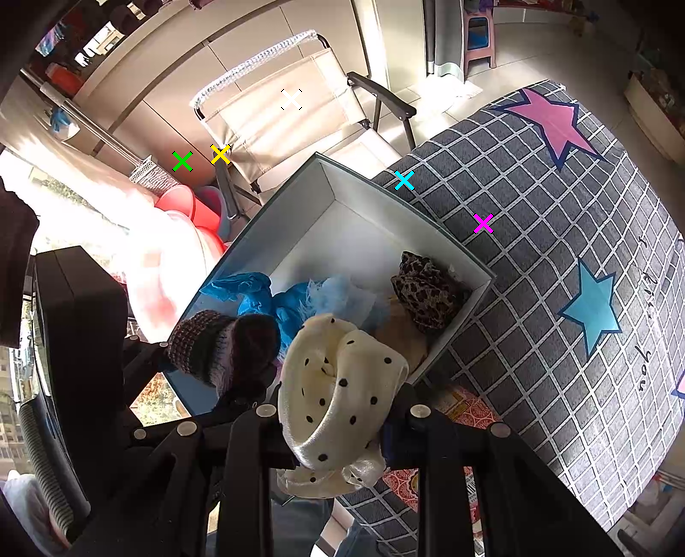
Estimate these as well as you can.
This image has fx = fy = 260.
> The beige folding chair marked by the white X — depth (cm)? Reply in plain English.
Roughly 56.5 cm from the viewpoint.
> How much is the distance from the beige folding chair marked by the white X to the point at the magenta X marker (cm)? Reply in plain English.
About 60.8 cm, straight-line.
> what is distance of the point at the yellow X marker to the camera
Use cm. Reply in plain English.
Close to 58.7 cm.
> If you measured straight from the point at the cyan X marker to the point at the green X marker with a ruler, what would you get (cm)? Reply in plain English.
99.8 cm or so.
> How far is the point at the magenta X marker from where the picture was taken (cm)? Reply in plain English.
Close to 28.7 cm.
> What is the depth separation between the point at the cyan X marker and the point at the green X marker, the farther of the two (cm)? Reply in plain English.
Around 52.8 cm deeper.
